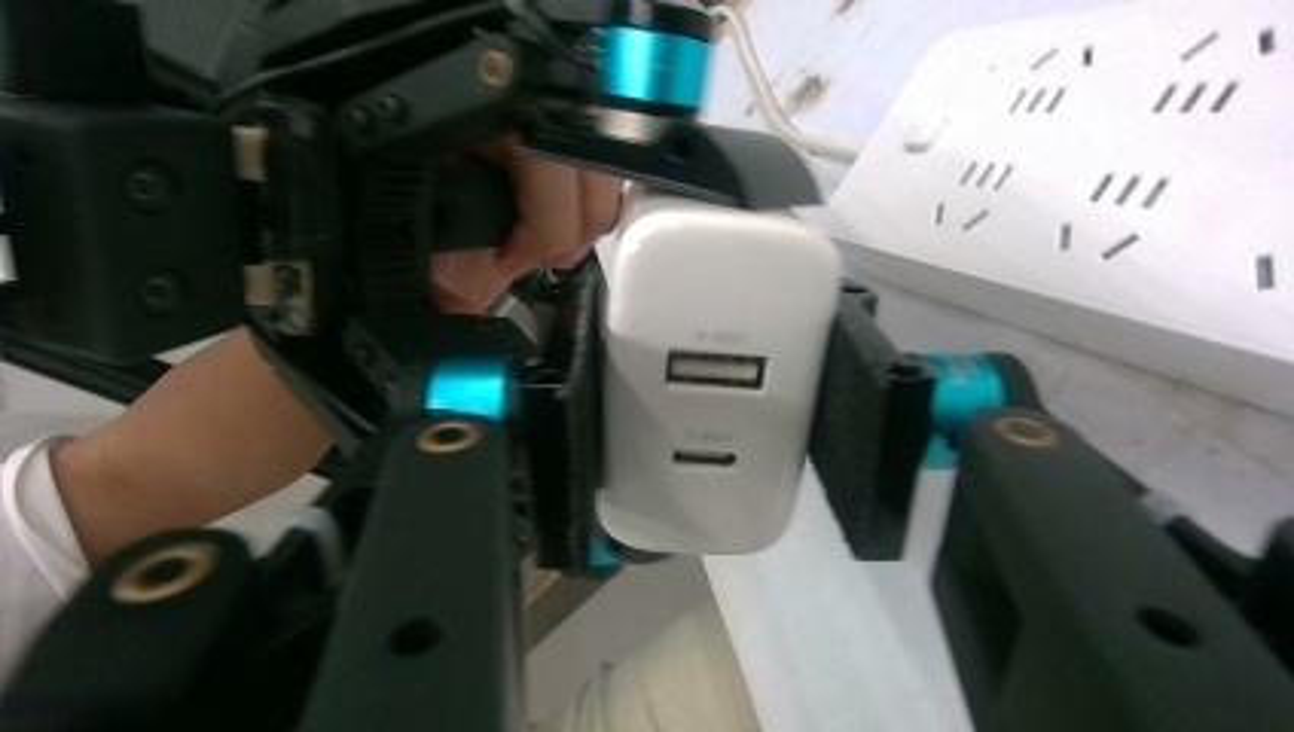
Would cropping away the right half of this picture keep the white power strip located at [1066, 190] in view? -> no
In image terms, which way, left or right, should the gripper shift to go from the white charger located at [721, 272] over to the white power strip located at [1066, 190]? -> right
If someone wrongly assumed the white power strip located at [1066, 190] and the white charger located at [721, 272] were equally far from the camera, would they overestimate or underestimate how big the white power strip located at [1066, 190] is compared with the white charger located at [721, 272]? -> underestimate
